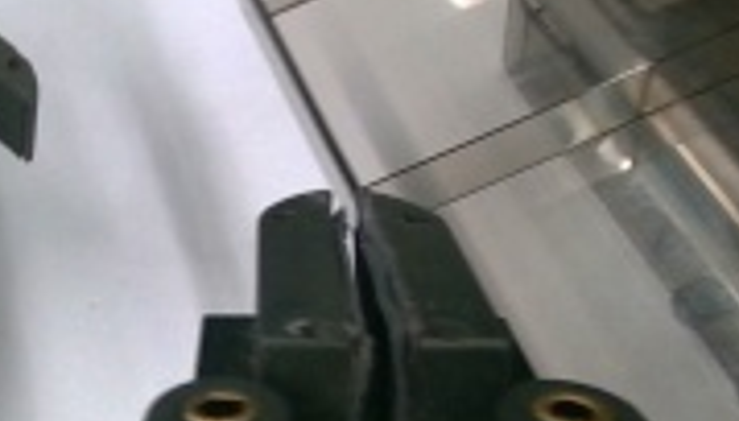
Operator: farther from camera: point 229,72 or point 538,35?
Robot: point 229,72
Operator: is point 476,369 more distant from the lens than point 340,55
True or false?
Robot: False.
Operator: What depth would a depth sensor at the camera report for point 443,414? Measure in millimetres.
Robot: 73
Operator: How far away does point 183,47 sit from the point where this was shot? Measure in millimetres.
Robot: 324
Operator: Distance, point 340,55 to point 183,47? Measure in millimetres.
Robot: 59
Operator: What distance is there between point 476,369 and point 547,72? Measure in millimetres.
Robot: 215
